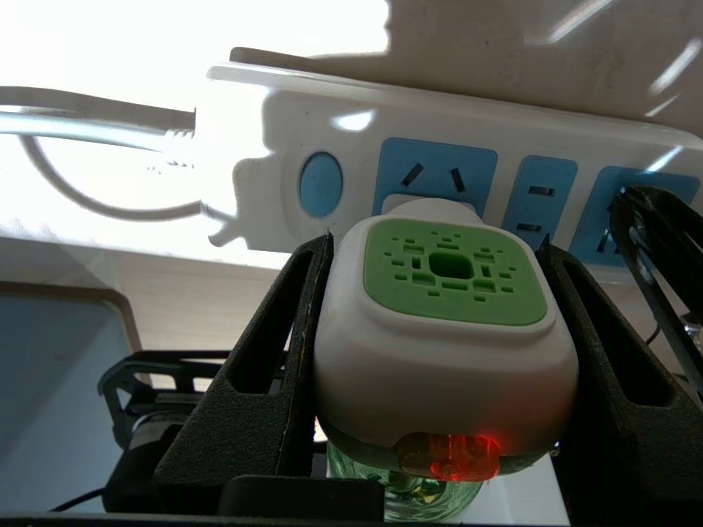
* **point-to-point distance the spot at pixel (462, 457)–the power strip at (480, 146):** 105 millimeters
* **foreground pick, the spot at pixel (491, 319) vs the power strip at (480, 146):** the spot at pixel (491, 319)
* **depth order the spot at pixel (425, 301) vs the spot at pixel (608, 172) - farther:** the spot at pixel (608, 172)
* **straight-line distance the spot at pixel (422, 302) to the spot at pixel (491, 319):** 12 millimeters
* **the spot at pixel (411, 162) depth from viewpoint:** 154 millimeters
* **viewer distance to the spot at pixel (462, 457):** 75 millimeters
